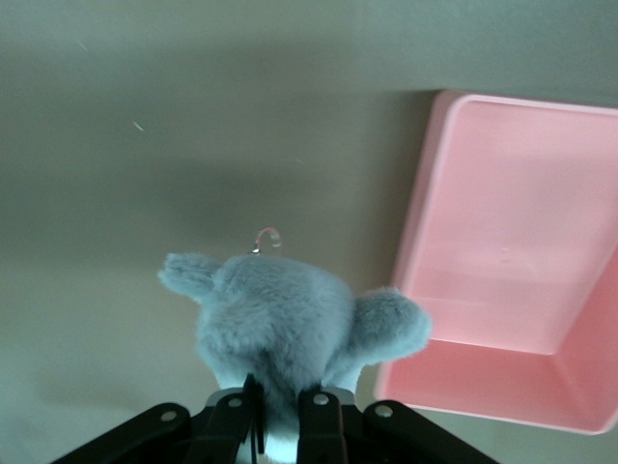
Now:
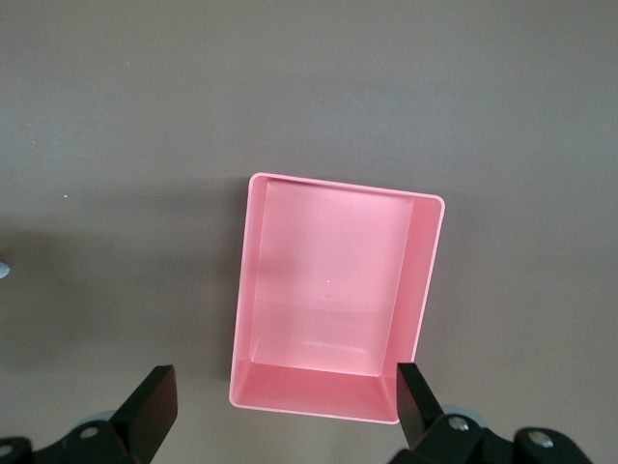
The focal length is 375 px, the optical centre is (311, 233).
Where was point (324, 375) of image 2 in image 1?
[481, 350]
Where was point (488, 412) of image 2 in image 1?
out of view
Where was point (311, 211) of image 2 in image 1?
[503, 143]
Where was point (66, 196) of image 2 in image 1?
[139, 127]
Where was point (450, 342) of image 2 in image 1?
out of view
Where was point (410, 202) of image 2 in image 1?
out of view
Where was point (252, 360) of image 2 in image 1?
hidden
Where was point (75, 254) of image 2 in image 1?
[162, 205]
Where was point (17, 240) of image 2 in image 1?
[88, 187]
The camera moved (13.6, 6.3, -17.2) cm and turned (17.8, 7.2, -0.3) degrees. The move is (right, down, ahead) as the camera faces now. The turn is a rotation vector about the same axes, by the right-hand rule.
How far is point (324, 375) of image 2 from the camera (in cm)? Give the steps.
Match in image 1: (481, 350)
Lens distortion: small
Without the rotation = (481, 350) rotated by (-17.8, -7.2, 0.3) degrees = (448, 487)
Parallax in x = 448 - 324 = 124 px
Pixels from centre = 448 - 311 = 137 px
Depth = (focal length * move right - pixels from centre * move ahead) / parallax = (375 * 13.6 - 137 * (-17.2)) / 124 = (5100 - (-2356.4)) / 124 = 7456.4 / 124 = 60.1 cm
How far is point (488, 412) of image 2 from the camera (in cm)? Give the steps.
Match in image 1: out of view, so can't triangulate
Estimated depth: about 62.2 cm
